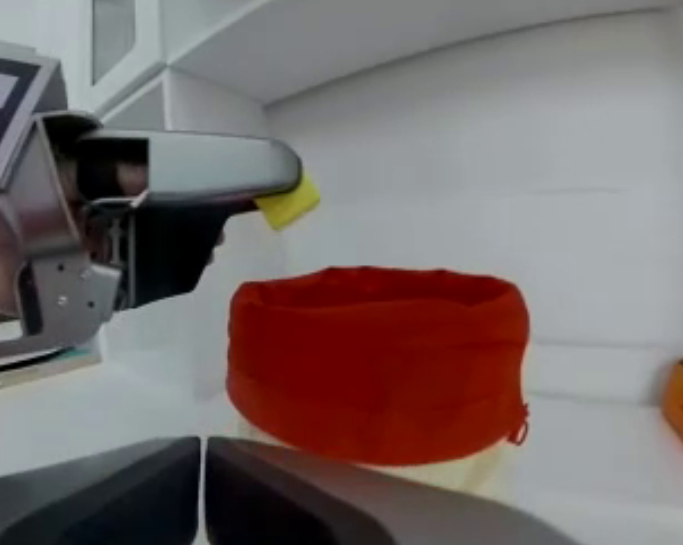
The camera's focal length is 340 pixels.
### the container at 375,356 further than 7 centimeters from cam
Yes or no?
Yes

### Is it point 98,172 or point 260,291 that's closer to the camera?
Pretty sure it's point 98,172.

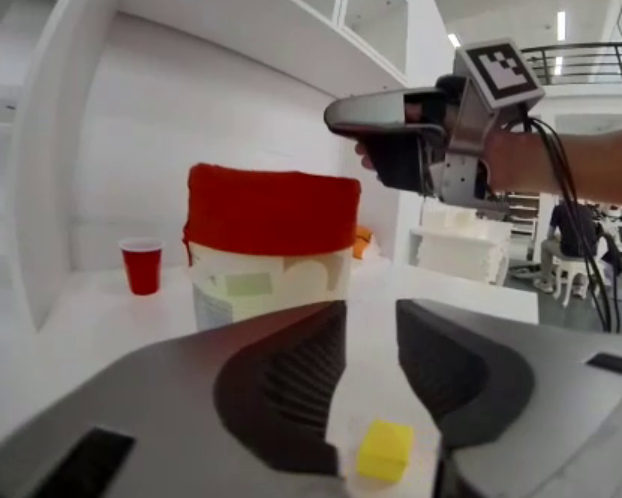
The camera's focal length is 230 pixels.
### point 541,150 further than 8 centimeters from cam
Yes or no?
Yes

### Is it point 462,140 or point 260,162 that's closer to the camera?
Pretty sure it's point 462,140.

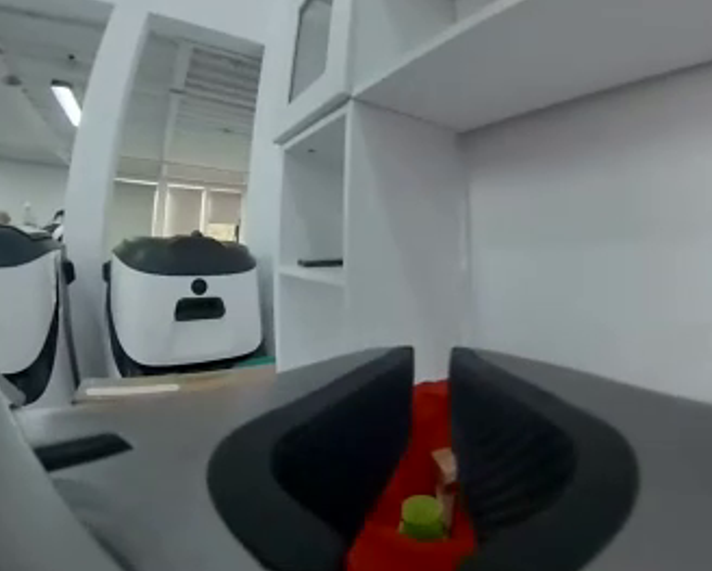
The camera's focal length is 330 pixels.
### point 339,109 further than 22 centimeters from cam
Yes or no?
Yes

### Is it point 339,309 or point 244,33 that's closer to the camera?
Pretty sure it's point 339,309.

